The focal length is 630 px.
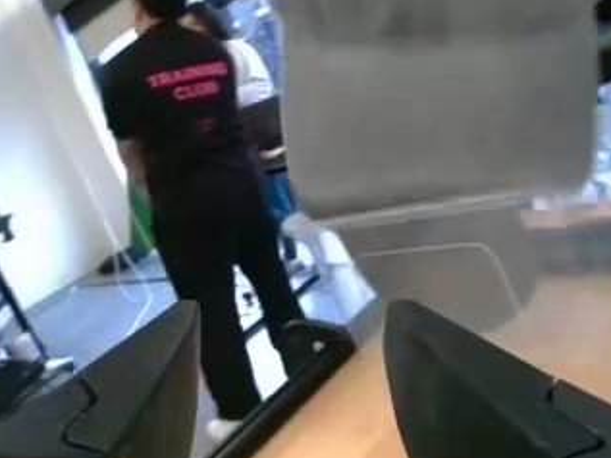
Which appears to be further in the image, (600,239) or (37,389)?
(37,389)

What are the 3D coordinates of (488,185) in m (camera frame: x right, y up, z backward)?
(0.127, 0.031, -0.457)

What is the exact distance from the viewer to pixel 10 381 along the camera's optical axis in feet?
10.345

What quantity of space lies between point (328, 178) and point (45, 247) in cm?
461.9

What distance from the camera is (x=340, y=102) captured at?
0.488 meters

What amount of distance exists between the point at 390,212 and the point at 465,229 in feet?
0.191

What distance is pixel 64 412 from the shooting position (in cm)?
6.4

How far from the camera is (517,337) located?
1.644ft

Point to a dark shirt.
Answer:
(187, 160)

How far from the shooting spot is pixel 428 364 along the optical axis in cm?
8.6

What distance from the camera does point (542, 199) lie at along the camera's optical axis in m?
0.432

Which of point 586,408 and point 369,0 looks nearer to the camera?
point 586,408

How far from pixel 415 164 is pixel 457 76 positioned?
2.77 inches

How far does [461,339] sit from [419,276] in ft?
1.427

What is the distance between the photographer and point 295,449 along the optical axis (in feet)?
1.657

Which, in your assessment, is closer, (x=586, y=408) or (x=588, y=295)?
(x=586, y=408)

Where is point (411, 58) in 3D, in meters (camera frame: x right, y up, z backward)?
(0.075, 0.123, -0.460)

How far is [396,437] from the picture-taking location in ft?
1.566
